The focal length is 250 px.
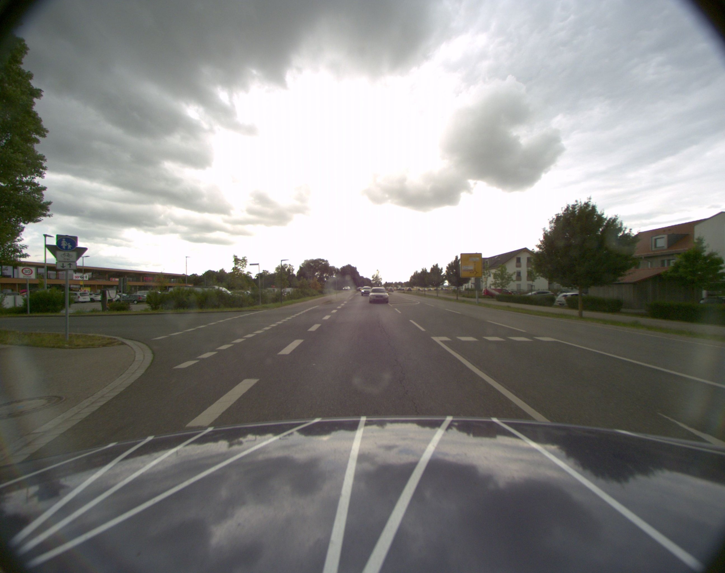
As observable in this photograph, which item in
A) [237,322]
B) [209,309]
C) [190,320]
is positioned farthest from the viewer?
[209,309]

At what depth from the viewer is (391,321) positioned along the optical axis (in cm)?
1187

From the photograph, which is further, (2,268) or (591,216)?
(591,216)

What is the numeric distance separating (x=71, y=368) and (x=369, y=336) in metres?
7.16

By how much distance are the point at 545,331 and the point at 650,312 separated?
50.3 ft

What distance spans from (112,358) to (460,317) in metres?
13.6

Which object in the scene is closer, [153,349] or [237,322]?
[153,349]

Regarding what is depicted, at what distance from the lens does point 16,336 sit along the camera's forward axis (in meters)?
9.51

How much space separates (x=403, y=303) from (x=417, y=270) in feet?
177

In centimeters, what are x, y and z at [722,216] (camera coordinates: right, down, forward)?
(3564, -728, 2532)

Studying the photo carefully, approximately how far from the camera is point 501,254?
6279cm

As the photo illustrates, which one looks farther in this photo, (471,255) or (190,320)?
(471,255)

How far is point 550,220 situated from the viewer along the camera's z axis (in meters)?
17.2

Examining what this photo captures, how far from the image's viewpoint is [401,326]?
1054 centimetres

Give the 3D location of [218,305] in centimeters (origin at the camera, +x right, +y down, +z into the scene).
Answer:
(-1320, 150, 2308)

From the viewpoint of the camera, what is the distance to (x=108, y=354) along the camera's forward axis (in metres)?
6.84

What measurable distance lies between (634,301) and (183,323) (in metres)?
31.2

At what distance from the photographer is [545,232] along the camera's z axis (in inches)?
649

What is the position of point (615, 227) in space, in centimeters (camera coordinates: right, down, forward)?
(1481, -366, 1496)

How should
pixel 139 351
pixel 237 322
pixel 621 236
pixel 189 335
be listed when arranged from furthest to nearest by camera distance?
pixel 621 236, pixel 237 322, pixel 189 335, pixel 139 351

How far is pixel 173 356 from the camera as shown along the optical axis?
21.1 feet

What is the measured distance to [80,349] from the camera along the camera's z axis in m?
7.35

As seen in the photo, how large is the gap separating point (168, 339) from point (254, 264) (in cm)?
1176
